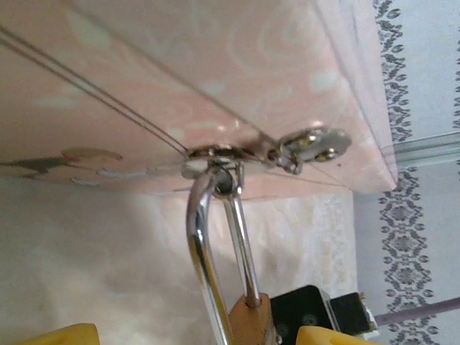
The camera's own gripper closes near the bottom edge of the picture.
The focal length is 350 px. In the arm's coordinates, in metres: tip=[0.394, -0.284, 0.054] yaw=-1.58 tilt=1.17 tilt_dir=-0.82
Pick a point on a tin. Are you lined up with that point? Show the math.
Tin: at (95, 80)
Spot straight below the gripper: (197, 343)
Error right in the picture: about -0.058 m
Error up in the picture: about 0.039 m
Picture right, in the arm's axes = (cos(yaw), sin(yaw)) = (cos(-1.58), sin(-1.58)) = (-0.009, -1.000)
Picture up, in the arm's axes = (-sin(yaw), cos(yaw)) = (1.000, -0.009)
Move = error right * picture right + error up * picture up = -0.058 * (-0.009, -1.000) + 0.039 * (1.000, -0.009) = (0.040, 0.058) m
Goal = tip + move = (0.394, -0.284) + (0.040, 0.058) = (0.434, -0.226) m
Length of the move = sqrt(0.040^2 + 0.058^2) = 0.070 m
Lined up (within 0.02 m)? 0.070 >= 0.02, so no
